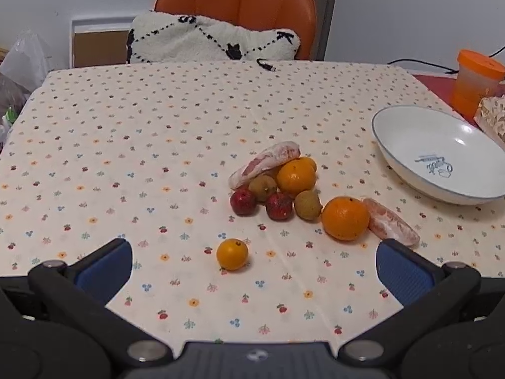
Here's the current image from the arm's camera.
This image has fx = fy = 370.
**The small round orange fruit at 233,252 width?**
2.5 cm

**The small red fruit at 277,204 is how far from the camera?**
33.7 cm

